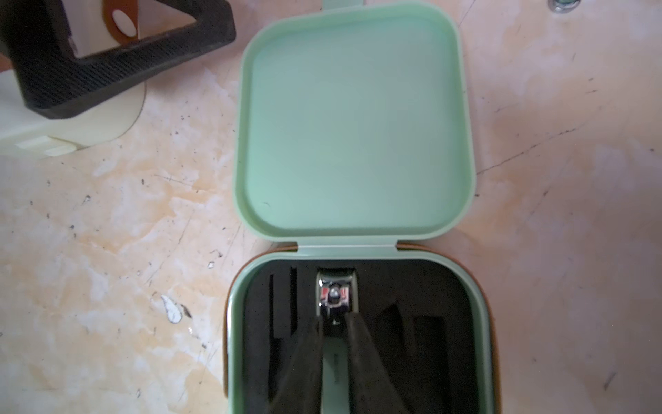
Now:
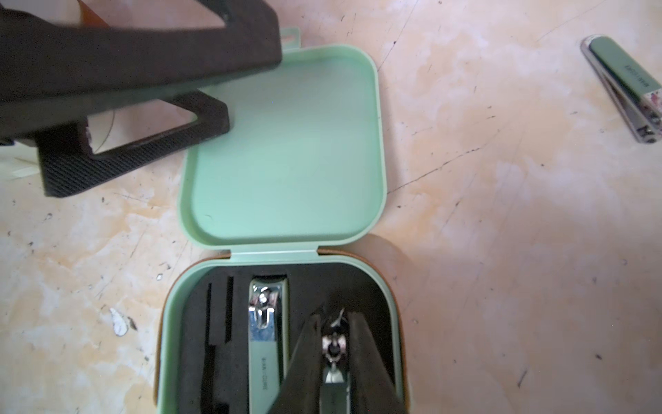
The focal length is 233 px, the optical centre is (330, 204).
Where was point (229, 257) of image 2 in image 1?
[295, 249]
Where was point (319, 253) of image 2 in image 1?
[398, 248]
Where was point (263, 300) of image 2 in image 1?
[334, 295]
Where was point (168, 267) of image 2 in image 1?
[219, 255]
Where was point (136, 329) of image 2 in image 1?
[190, 317]
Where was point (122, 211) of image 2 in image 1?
[165, 194]
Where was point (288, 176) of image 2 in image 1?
[350, 158]
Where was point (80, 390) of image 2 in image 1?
[140, 373]
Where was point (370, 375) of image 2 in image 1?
on the gripper
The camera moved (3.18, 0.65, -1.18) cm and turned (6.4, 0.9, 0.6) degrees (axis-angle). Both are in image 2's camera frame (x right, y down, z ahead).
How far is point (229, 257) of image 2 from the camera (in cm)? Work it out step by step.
Same point in image 1: (295, 249)
Lens distortion: small
Without the rotation = (295, 249) rotated by (-6.4, -0.9, -0.6) degrees = (291, 277)
Parallax in x = 291 - 229 = 62 px
Pixels from centre = 291 - 330 = -39 px
Depth = (focal length × move right - pixels from centre × move ahead) / parallax = (233 × 3.18 - (-39) × (-1.18)) / 62 = (740.94 - 46.02) / 62 = 694.92 / 62 = 11.2 cm
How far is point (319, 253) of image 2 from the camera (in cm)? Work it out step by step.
Same point in image 1: (398, 248)
Lens distortion: small
Without the rotation = (398, 248) rotated by (-6.4, -0.9, -0.6) degrees = (396, 275)
Parallax in x = 396 - 319 = 77 px
Pixels from centre = 396 - 330 = 66 px
Depth = (focal length × move right - pixels from centre × move ahead) / parallax = (233 × 3.18 - 66 × (-1.18)) / 77 = (740.94 - (-77.88)) / 77 = 818.82 / 77 = 10.6 cm
